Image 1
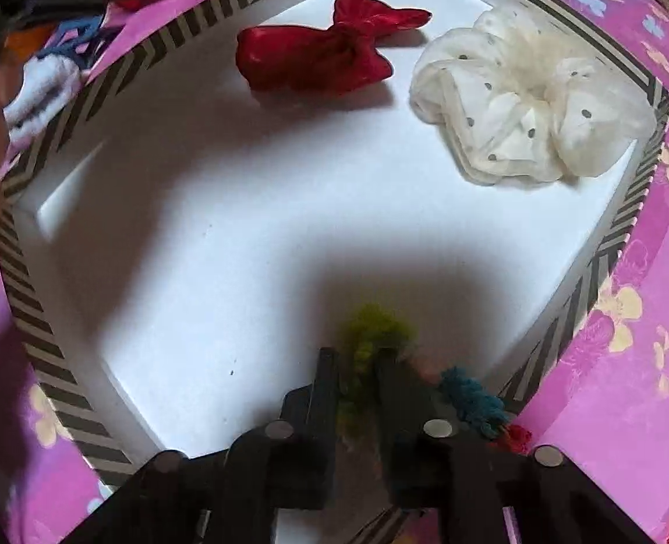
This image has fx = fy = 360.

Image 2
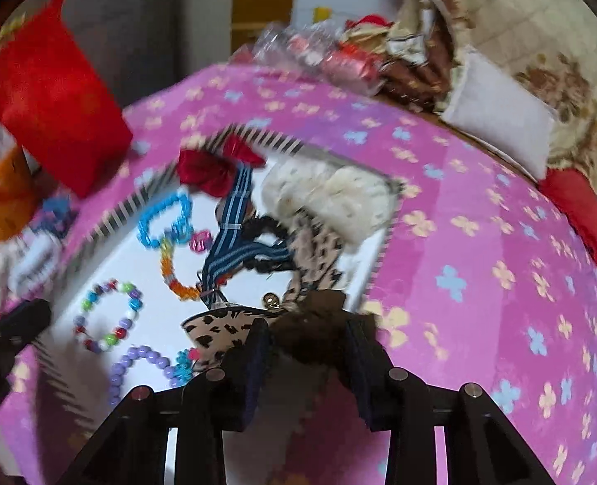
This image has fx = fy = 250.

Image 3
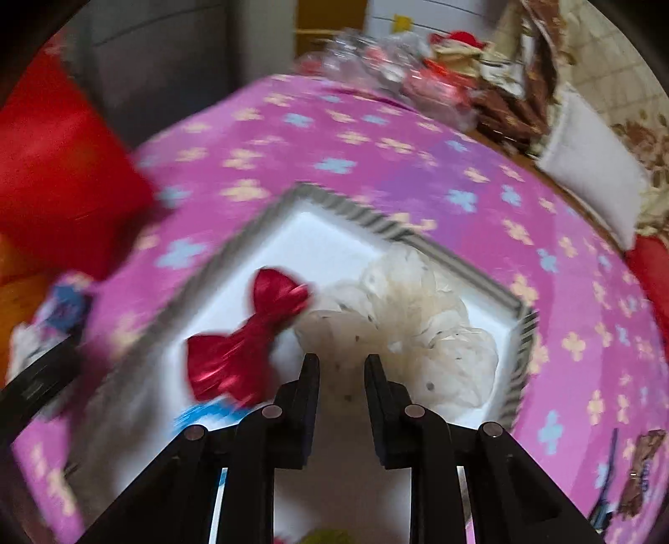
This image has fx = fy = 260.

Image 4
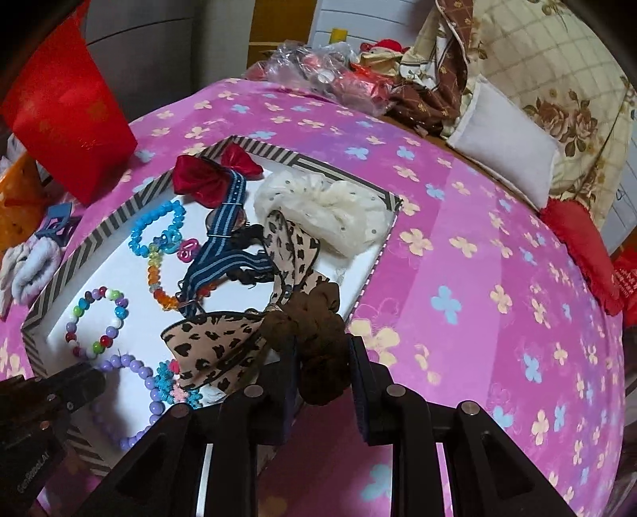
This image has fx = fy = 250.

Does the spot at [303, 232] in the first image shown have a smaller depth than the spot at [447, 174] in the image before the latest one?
Yep.
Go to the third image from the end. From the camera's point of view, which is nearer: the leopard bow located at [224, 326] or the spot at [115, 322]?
The leopard bow located at [224, 326].
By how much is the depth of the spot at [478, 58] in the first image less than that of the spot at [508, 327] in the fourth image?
8 cm.
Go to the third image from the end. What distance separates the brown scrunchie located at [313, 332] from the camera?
11 cm.
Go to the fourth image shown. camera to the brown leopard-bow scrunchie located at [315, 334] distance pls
12 cm.
